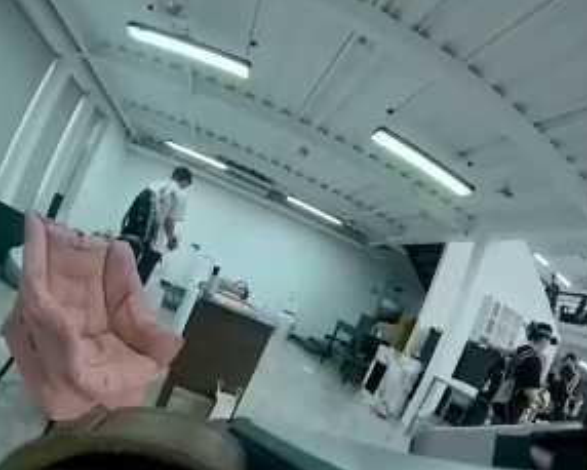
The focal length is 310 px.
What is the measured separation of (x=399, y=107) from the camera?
2.80 meters

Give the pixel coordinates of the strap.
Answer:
(161,448)

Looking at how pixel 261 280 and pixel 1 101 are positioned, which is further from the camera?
pixel 261 280

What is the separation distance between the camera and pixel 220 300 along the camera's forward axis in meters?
1.73

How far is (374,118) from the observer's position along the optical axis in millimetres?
3103

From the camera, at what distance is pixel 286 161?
474.6 cm

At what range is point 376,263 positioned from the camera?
5.25m

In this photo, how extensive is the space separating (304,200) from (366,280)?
5.503ft

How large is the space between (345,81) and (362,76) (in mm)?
181

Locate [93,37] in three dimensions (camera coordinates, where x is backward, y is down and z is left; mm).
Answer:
(-2912, -2458, 2224)

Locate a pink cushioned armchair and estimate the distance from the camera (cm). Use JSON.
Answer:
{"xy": [91, 337], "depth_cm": 113.0}

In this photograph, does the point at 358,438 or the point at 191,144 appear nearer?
the point at 358,438

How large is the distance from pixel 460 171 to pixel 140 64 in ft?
12.50

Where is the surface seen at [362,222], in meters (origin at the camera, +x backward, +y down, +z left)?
(-5.094, -0.205, -1.108)

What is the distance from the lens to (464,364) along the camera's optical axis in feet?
11.51

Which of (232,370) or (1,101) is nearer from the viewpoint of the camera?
(232,370)

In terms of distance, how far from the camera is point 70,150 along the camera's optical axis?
3.68 m

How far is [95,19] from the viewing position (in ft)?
8.52

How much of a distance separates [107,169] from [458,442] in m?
5.14
